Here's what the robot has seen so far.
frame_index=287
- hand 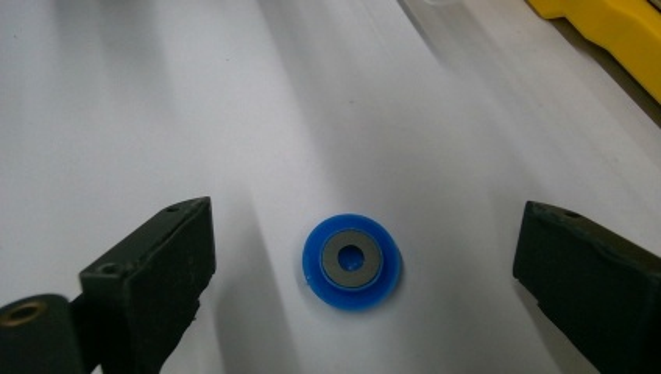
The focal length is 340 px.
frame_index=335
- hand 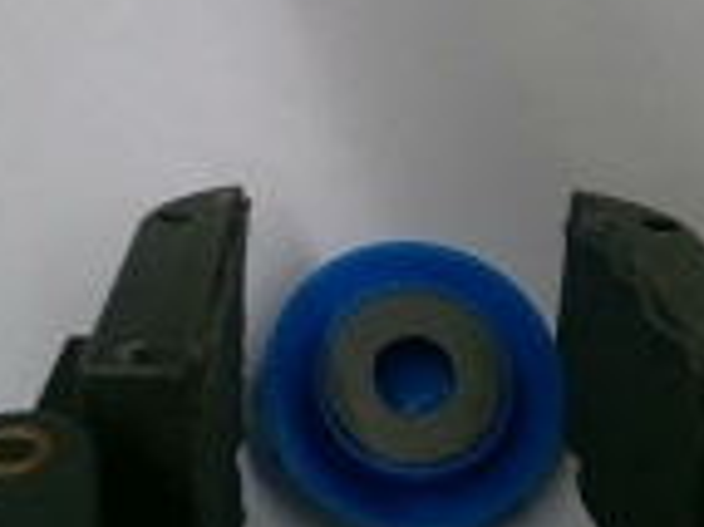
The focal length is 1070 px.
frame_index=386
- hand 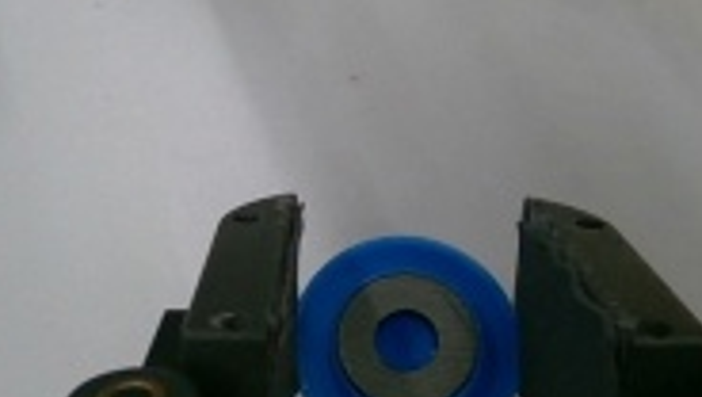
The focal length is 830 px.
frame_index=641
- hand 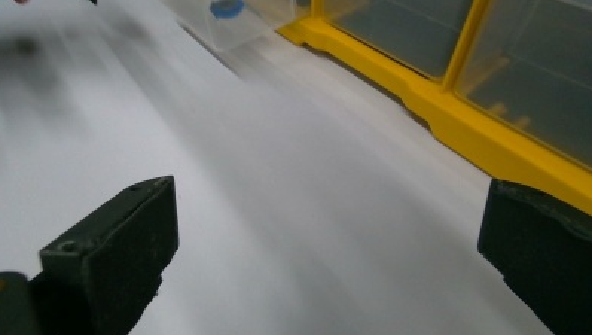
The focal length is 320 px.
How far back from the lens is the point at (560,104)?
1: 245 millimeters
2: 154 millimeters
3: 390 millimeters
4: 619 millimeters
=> 2
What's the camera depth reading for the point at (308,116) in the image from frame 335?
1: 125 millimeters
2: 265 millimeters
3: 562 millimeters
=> 1
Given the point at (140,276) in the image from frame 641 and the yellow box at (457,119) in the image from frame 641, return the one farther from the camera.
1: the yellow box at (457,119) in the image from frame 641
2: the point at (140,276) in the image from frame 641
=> 1
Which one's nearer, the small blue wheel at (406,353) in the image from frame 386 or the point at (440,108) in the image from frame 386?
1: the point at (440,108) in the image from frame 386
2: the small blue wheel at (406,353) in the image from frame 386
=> 2
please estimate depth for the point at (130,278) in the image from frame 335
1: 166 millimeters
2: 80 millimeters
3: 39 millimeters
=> 2
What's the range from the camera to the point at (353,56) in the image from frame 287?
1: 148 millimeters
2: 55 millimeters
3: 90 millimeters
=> 1
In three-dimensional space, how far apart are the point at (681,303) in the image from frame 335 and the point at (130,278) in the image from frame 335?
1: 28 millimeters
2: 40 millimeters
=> 2
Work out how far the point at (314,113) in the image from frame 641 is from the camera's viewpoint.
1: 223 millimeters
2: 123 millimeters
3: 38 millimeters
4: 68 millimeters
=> 1
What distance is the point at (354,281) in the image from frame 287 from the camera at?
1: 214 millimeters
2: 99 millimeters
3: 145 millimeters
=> 2
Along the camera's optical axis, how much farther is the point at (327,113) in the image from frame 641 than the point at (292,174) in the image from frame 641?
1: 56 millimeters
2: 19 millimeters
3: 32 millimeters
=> 3
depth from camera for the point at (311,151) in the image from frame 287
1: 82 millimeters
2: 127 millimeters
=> 2
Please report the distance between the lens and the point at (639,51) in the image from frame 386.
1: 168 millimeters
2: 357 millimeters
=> 1
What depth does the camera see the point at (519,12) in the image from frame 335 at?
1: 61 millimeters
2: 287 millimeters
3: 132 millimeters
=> 3
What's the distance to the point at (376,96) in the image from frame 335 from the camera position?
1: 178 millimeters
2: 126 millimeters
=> 2
